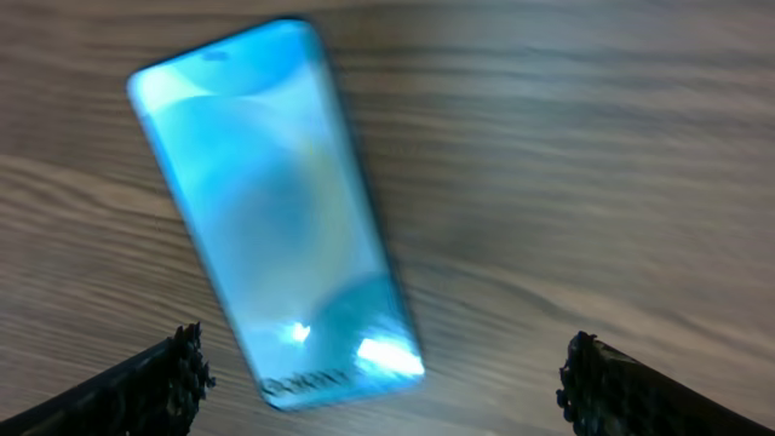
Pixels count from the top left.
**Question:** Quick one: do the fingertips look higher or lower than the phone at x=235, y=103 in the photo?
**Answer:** lower

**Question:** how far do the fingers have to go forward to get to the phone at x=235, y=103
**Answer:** 82 mm

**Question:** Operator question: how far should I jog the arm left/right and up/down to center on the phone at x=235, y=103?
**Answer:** 57 mm left and 46 mm up

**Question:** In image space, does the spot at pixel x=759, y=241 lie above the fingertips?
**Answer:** yes

